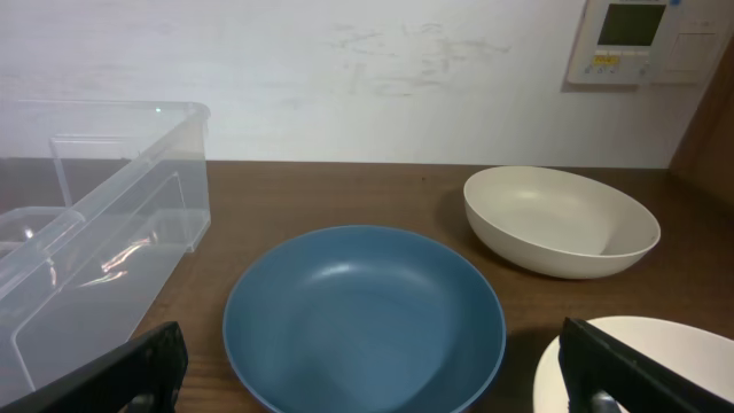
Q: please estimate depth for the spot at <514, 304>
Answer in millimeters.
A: 343 mm
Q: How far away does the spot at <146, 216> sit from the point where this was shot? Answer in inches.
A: 11.8 in
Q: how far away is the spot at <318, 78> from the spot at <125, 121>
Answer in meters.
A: 0.273 m
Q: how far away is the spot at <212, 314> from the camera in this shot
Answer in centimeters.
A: 32.0 cm
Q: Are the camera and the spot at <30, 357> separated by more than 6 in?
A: yep
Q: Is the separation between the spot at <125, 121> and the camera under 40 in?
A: yep
